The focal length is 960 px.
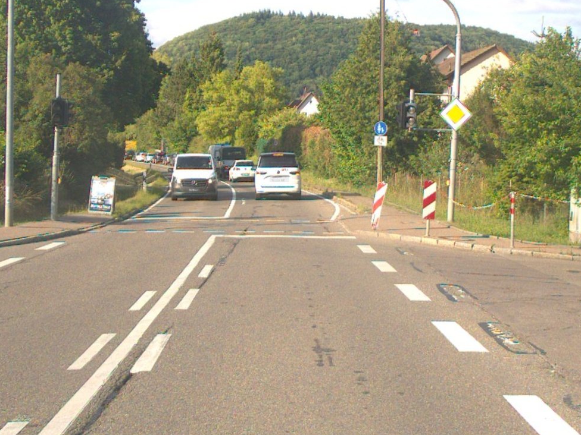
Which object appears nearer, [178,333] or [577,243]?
[178,333]

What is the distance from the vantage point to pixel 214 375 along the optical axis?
23.4 ft

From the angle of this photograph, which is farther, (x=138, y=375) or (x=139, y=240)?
(x=139, y=240)

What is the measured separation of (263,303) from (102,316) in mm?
1787

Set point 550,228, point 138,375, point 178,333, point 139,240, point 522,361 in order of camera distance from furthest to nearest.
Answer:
point 550,228 → point 139,240 → point 178,333 → point 522,361 → point 138,375

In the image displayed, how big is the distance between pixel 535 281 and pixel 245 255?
5019 mm

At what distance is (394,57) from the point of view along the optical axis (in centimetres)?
4641

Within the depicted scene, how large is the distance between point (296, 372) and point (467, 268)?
8.09m

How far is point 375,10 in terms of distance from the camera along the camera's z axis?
155 ft

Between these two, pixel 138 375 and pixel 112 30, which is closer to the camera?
pixel 138 375

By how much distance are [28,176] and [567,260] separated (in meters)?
21.2

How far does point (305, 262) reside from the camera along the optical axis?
15.2 m

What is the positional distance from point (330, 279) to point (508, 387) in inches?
255

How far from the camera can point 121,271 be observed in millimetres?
13886

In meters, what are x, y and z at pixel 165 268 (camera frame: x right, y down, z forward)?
(-1.88, 0.73, 14.51)

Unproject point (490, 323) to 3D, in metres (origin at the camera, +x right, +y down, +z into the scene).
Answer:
(1.94, 0.98, 9.46)

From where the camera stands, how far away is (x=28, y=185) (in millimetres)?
32331

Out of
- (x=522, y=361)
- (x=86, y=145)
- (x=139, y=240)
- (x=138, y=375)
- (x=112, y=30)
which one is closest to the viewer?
(x=138, y=375)

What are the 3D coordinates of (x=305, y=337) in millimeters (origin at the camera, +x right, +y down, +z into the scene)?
(134, 1022, 8630)

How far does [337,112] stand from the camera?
47529 mm

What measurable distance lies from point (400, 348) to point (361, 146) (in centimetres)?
4138

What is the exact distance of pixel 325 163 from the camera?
62535mm

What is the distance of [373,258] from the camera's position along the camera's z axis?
16.0 m
